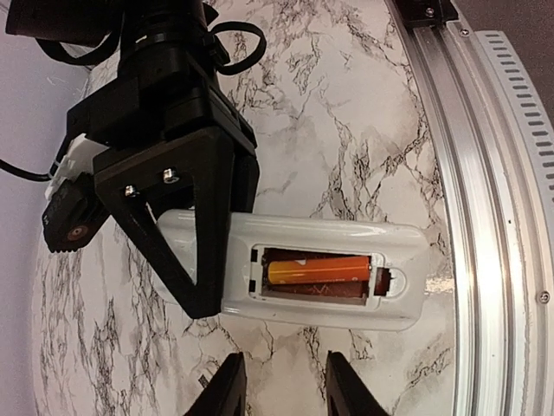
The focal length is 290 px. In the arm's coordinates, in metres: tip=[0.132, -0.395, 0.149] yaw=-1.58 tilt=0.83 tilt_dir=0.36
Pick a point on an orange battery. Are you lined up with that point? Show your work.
Orange battery: pixel (338, 269)
Where the gripper would land if lowered straight down: (351, 335)
Offset right in the picture: about 0.016 m (measured in the arm's xy plane; from this camera angle, the point appears left of the landing spot)
Offset up in the picture: about 0.036 m
Picture right, in the arm's axes = (cos(yaw), sin(yaw)) = (cos(-1.58), sin(-1.58)) = (-0.009, -1.000)
Picture up, in the arm's axes = (-sin(yaw), cos(yaw)) = (1.000, -0.009)
Move = offset right * picture right + offset up * picture up = 0.016 * (-0.009, -1.000) + 0.036 * (1.000, -0.009) = (0.036, -0.016) m
Target = tip + move = (0.132, -0.395) + (0.036, -0.016) = (0.168, -0.411) m
Length of the move = sqrt(0.036^2 + (-0.016)^2) = 0.039 m
Lined up (within 0.02 m)? 0.039 >= 0.02, so no
